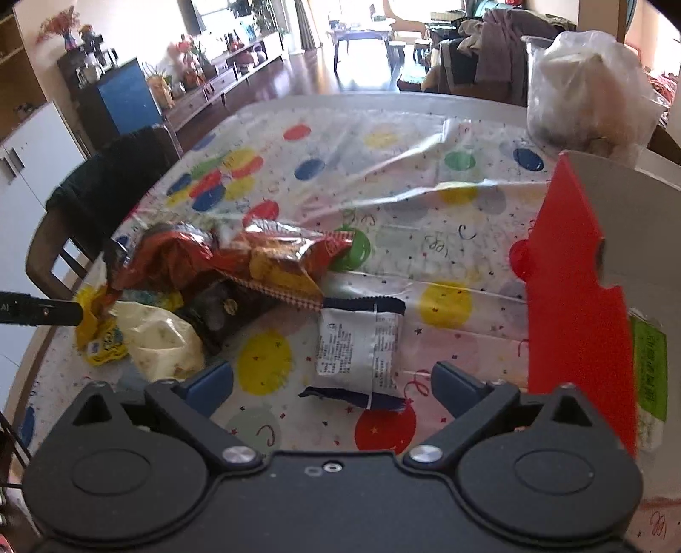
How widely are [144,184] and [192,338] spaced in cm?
56.8

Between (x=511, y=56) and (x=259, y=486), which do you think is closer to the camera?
(x=259, y=486)

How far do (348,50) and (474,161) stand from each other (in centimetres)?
350.8

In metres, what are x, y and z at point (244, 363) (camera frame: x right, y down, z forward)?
(-0.066, 0.054, 0.223)

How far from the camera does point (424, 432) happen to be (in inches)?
6.97

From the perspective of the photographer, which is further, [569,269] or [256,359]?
[256,359]

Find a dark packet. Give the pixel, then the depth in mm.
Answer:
(221, 311), 216 mm

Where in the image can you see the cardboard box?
(575,289)

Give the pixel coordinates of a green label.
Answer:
[649, 366]

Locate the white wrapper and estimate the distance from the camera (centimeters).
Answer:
[362, 345], 20.1 centimeters

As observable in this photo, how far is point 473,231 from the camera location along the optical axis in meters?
0.27

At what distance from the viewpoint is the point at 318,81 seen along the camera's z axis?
272.0cm

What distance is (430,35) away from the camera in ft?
6.11

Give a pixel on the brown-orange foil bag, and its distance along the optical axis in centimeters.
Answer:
(162,255), 23.5 centimeters

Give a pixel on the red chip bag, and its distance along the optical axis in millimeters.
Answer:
[281, 260], 206 millimeters

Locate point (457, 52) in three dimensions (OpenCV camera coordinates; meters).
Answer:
(0.665, -1.285, 1.268)

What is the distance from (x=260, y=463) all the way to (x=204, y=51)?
11.752 feet

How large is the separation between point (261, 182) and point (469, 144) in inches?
10.47

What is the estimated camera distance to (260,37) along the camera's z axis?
9.640ft

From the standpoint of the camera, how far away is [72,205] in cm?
44.7

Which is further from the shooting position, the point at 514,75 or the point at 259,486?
the point at 514,75

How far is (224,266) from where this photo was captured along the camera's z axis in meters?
0.21

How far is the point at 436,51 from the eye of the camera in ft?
5.44
